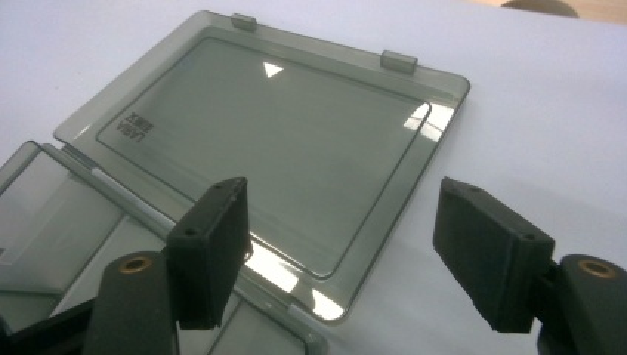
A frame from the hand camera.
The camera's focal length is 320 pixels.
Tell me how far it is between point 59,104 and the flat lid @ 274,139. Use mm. 193 mm.
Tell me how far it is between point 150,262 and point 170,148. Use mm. 158 mm.
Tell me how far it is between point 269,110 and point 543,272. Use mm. 167 mm.
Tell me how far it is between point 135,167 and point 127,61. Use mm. 107 mm.
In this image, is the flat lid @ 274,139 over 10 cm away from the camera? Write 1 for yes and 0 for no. 1
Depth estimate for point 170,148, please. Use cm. 20.7 cm.
